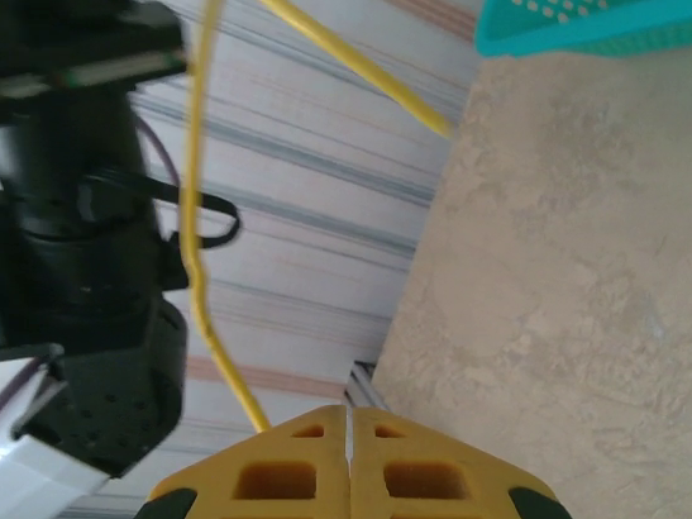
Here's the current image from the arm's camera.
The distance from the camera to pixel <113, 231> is 20 centimetres.
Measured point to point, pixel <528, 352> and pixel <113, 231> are 33 centimetres apart.
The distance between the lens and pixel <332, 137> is 62 centimetres.
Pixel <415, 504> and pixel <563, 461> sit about 34 centimetres from each other.
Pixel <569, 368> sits 37 centimetres from the camera.
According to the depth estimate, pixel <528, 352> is 41 centimetres from the camera.
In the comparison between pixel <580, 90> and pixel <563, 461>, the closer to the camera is pixel <563, 461>.
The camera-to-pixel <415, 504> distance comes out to 6 centimetres.
